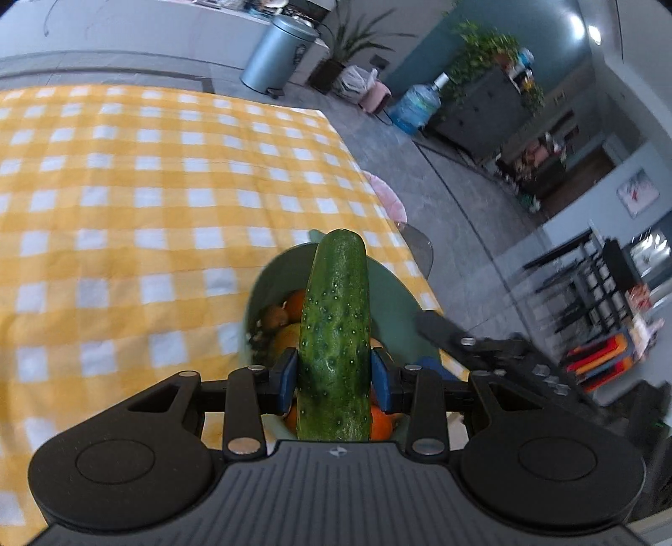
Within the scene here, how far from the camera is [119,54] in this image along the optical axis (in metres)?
0.917

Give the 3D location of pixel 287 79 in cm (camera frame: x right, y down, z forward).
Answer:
(-25.3, -102.1, 134.4)

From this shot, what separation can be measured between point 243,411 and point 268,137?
1.515ft

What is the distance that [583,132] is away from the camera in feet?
11.362

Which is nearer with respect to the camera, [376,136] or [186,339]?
[186,339]

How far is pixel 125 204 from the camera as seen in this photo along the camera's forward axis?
256mm

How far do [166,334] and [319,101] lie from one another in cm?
182.5

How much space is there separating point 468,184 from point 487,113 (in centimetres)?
79.0

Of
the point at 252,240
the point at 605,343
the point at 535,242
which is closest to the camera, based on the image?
the point at 252,240

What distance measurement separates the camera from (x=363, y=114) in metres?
1.947

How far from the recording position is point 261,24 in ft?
3.749

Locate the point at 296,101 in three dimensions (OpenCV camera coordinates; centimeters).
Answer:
(-22.6, -98.2, 152.0)

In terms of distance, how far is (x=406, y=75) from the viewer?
208.9cm

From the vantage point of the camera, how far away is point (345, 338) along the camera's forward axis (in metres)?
0.141

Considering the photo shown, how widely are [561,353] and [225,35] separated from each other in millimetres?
3112

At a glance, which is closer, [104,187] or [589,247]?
[104,187]

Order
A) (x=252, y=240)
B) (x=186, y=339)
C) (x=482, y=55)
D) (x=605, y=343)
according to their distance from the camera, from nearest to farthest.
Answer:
(x=186, y=339)
(x=252, y=240)
(x=605, y=343)
(x=482, y=55)

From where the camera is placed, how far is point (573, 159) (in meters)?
3.850

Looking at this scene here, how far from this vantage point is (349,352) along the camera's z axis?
13.8 cm

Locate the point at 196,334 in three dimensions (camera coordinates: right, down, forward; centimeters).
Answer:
(-11.8, 4.5, 24.3)

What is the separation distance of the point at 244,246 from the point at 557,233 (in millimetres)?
4274

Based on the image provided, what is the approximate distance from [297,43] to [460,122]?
1887 mm

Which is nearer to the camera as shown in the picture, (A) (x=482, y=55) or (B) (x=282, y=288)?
(B) (x=282, y=288)
